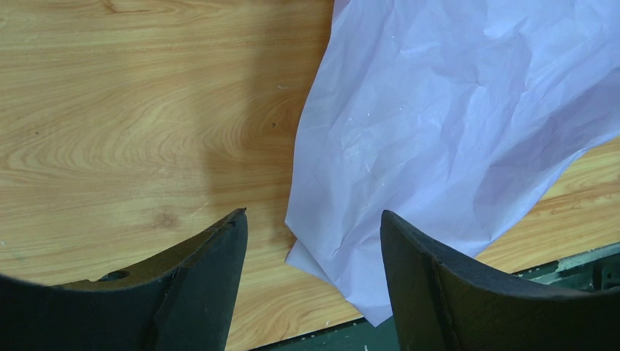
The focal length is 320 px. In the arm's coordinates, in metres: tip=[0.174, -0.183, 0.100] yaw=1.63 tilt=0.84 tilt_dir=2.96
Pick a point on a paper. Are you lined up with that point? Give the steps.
Paper: pixel (463, 98)
Spot straight below the gripper: (300, 206)
Gap right in the image: about 0.109 m
Gap up in the image: about 0.066 m
Image right, in the arm's axes = (cos(yaw), sin(yaw)) = (cos(1.63), sin(1.63)) = (-0.059, 0.998)
Image up, in the arm's axes = (-sin(yaw), cos(yaw)) = (-0.998, -0.059)
Move = gap right * image right + gap up * image up = 0.109 * (-0.059, 0.998) + 0.066 * (-0.998, -0.059) = (-0.072, 0.105) m
Goal = tip + move = (0.174, -0.183) + (-0.072, 0.105) = (0.102, -0.078) m
Length of the move = sqrt((-0.072)^2 + 0.105^2) = 0.127 m
Lined up (within 0.02 m)? 0.127 >= 0.02, so no
